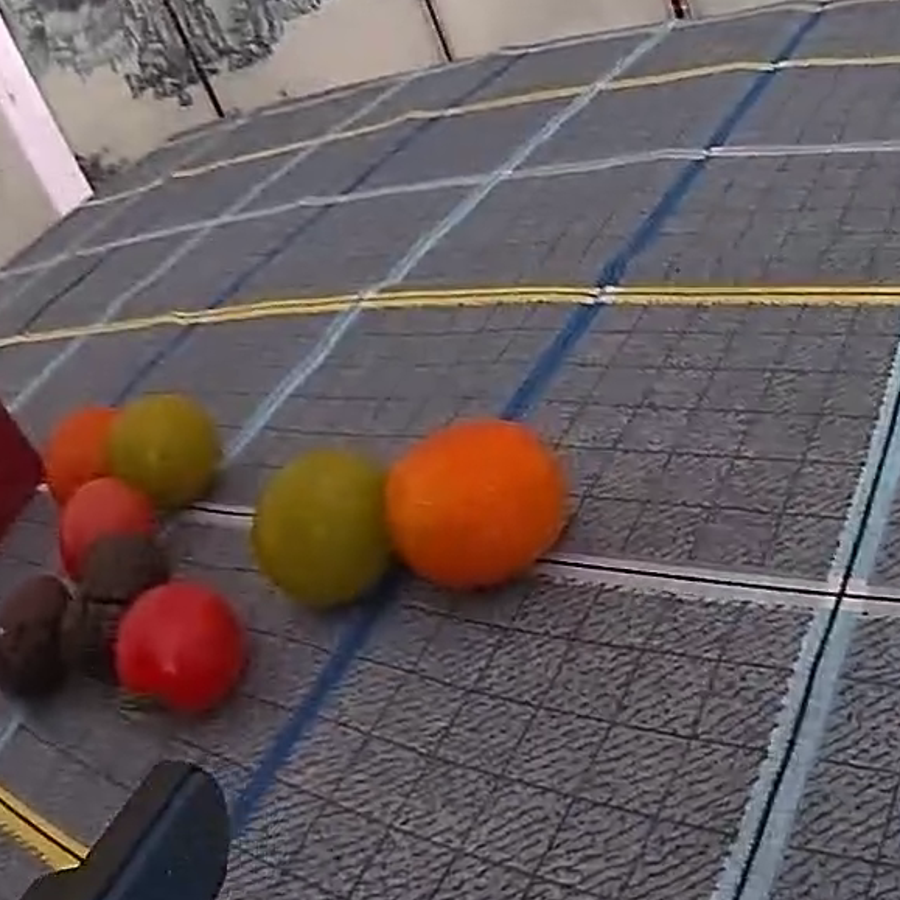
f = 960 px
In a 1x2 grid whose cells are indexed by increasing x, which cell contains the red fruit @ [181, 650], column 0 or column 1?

column 0

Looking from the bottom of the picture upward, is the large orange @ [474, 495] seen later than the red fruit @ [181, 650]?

yes

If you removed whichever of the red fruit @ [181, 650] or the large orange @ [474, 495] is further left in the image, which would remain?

the large orange

